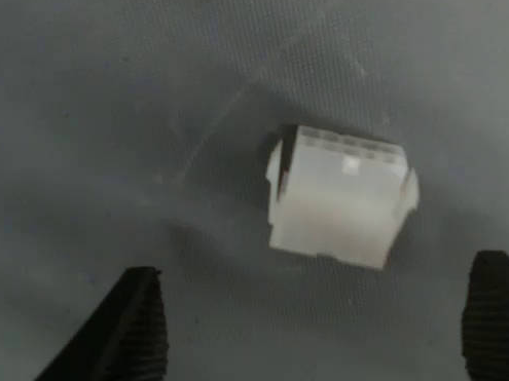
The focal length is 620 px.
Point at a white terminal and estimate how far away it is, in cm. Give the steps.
Pixel: (343, 191)
Edge pixels: (270, 183), (409, 211)
Apparent size = sqrt((409 - 270)^2 + (211 - 183)^2) = 142 px
Real size: about 3.0 cm
Depth = focal length * real size / apparent size = 620 * 3.0 / 142 = 13.1 cm
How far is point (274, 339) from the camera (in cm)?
16.0
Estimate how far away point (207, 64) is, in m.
0.13
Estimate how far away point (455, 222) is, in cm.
14.1
